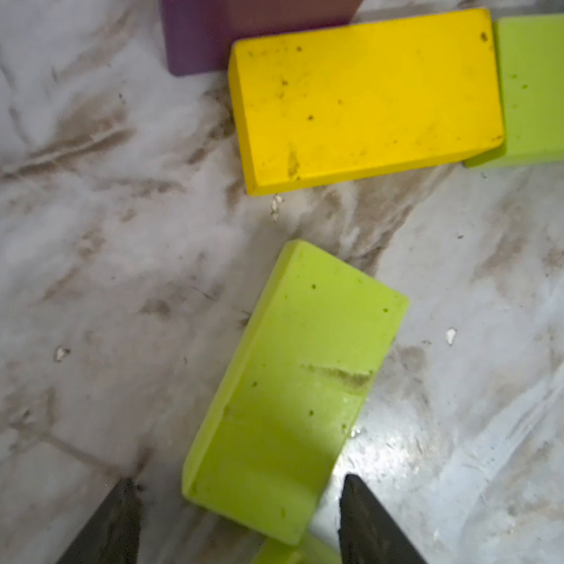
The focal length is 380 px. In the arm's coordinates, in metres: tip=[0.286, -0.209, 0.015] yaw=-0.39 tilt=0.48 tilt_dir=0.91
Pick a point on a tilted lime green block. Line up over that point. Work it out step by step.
Tilted lime green block: at (294, 392)
Spot straight below the gripper: (238, 496)
Error right in the image ≈ 0.012 m
Error up in the image ≈ 0.026 m
Image right, in the arm's axes = (cos(yaw), sin(yaw)) = (cos(-0.39), sin(-0.39)) = (0.925, -0.380)
Image up, in the arm's axes = (-sin(yaw), cos(yaw)) = (0.380, 0.925)
Move = error right · image right + error up · image up = 0.012 · (0.925, -0.380) + 0.026 · (0.380, 0.925) = (0.021, 0.019) m
Goal = tip + move = (0.286, -0.209) + (0.021, 0.019) = (0.307, -0.190) m
Distance to move = √(0.021² + 0.019²) = 0.028 m
Lined up to begin with (within 0.02 m)? 0.028 ≥ 0.02, so no
